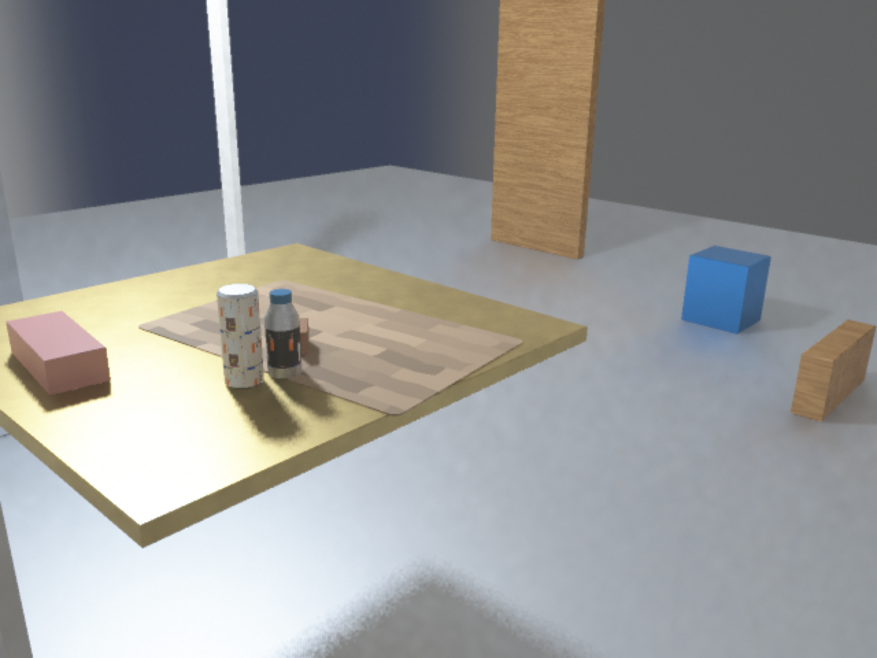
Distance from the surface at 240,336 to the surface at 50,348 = 263 mm
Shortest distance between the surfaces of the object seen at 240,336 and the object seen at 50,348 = 156 mm
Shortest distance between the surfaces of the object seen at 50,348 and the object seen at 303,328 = 258 mm
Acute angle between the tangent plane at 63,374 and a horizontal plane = 90 deg
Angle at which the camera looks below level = 20 deg
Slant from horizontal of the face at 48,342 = 0 deg
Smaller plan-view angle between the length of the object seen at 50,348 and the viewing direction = 41 deg
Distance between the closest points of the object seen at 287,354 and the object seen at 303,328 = 34 mm
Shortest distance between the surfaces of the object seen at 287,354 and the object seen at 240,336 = 10 mm
